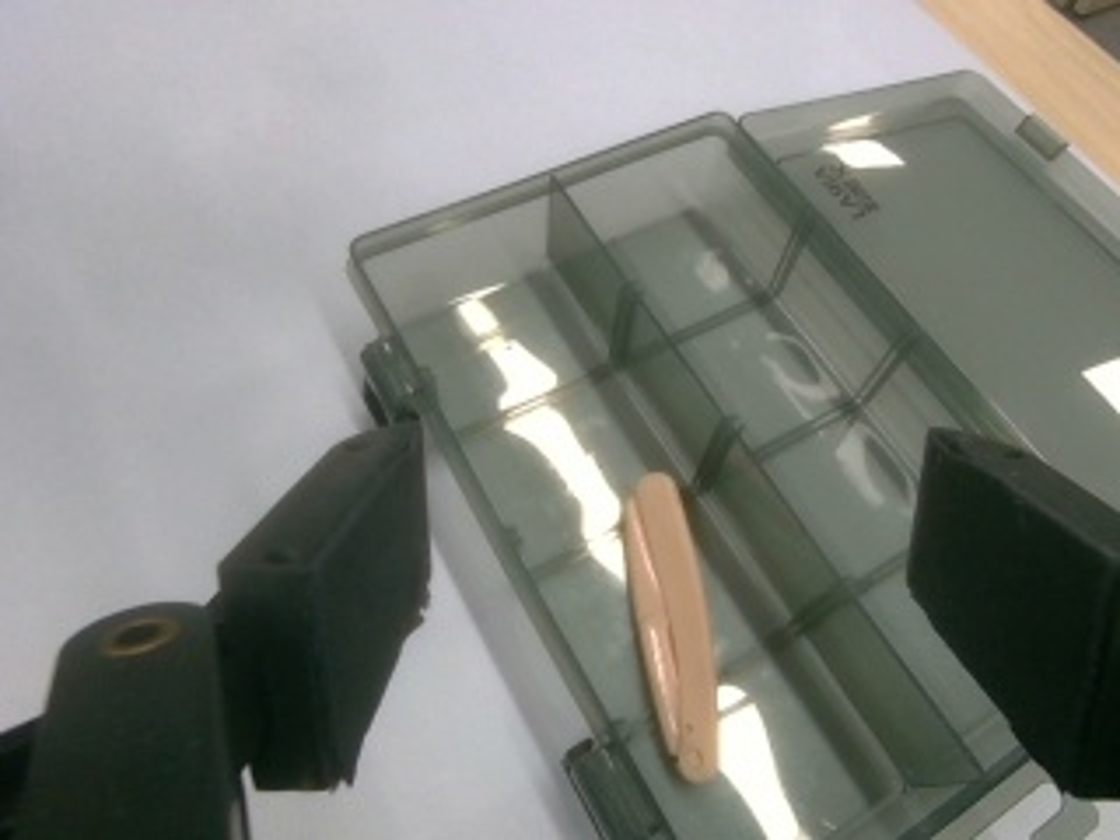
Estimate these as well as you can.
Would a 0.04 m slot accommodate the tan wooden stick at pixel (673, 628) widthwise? Yes.
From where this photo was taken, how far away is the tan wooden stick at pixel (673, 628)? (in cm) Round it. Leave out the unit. 20
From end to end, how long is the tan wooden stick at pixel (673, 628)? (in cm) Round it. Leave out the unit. 8
